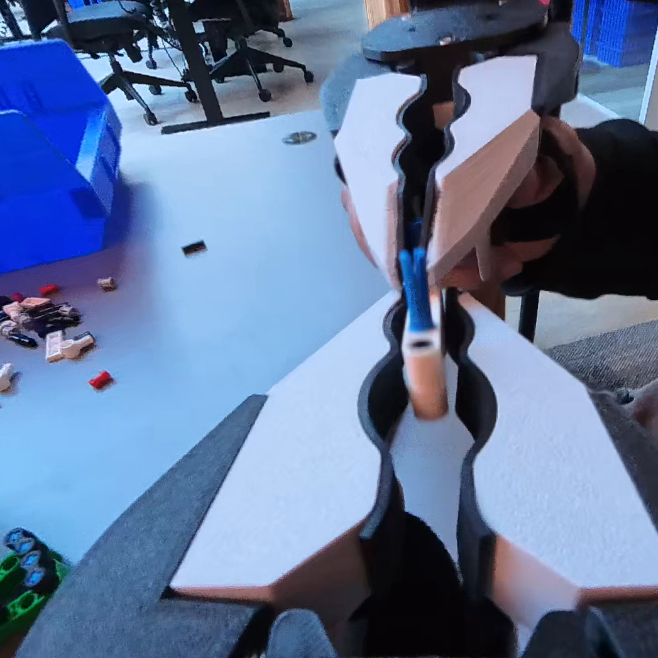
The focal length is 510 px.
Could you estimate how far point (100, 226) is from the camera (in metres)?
0.412

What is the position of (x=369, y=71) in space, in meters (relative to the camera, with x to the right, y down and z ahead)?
(0.019, -0.095, 0.193)

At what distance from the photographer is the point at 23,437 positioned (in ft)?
0.939

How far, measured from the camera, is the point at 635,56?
2710 mm

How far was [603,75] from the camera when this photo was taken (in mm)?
2720

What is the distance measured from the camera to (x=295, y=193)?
448mm

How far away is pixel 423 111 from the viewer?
0.169 meters

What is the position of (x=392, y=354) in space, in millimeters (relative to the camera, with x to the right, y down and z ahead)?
(15, 5, 106)

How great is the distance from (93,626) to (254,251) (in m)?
0.333

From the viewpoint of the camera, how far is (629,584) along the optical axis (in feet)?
0.184

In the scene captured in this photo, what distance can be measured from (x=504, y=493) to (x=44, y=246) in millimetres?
413

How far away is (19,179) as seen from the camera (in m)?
0.376

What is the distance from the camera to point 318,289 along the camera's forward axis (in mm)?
336

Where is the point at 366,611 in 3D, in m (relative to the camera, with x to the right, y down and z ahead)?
(0.016, 0.098, 0.173)

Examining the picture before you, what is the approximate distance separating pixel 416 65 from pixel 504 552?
177mm
